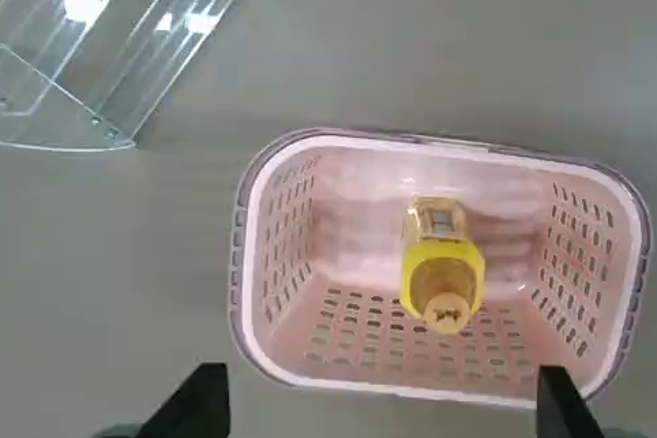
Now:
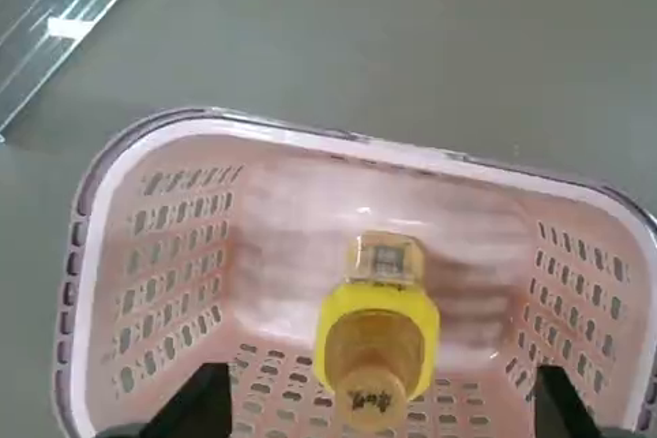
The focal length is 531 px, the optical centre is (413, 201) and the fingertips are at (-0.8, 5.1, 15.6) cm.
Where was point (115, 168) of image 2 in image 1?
[261, 174]
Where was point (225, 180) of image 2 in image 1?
[310, 167]
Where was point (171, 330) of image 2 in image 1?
[286, 281]
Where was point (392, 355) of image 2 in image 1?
[458, 285]
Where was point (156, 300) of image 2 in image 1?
[278, 260]
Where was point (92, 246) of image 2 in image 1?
[250, 227]
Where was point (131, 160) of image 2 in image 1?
[271, 168]
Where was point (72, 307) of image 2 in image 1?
[238, 267]
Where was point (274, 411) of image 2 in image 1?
[364, 334]
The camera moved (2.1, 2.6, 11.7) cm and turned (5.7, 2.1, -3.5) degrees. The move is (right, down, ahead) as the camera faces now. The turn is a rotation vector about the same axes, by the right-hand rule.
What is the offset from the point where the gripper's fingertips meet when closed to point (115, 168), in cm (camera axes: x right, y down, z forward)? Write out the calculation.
In image 1: (261, 174)
Lens distortion: small
Corrected for the turn = (261, 174) rotated by (-5.7, -2.1, 3.5) degrees = (240, 217)
Shift in x = 240 − 115 = 125 px
Pixels from centre = 240 − 413 = -173 px
Depth = (focal length × move right − pixels from centre × move ahead) ÷ shift = (531 × 2.1 − (-173) × 11.7) ÷ 125 = (1115.1 − (-2024.1)) ÷ 125 = 3139.2 ÷ 125 = 25.1 cm
Right of the camera ≈ -14.3 cm
Down from the camera ≈ -1.6 cm
From the fingertips = (right, down, depth) − fingertips = (-14.3, -1.6, 25.1) − (-0.8, 5.1, 15.6) = (-13.5, -6.7, 9.5) cm
Between the fingers? no
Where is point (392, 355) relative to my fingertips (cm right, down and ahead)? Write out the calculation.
In image 1: (458, 285)
Lens distortion: small
Corrected for the turn = (458, 285) rotated by (-5.7, -2.1, 3.5) degrees = (432, 342)
Shift in x = 432 − 392 = 40 px
Pixels from centre = 432 − 413 = 19 px
Depth = (focal length × move right − pixels from centre × move ahead) ÷ shift = (531 × 2.1 − 19 × 11.7) ÷ 40 = (1115.1 − 222.3) ÷ 40 = 892.8 ÷ 40 = 22.3 cm
Right of the camera = (x − centre x) × depth ÷ focal length = (392 − 413) × 22.3 ÷ 531 = -0.9 cm
Down from the camera = (y − centre y) × depth ÷ focal length = (355 − 201) × 22.3 ÷ 531 = 6.5 cm
From the fingertips = (right, down, depth) − fingertips = (-0.9, 6.5, 22.3) − (-0.8, 5.1, 15.6) = (-0.1, 1.4, 6.7) cm
Between the fingers? no
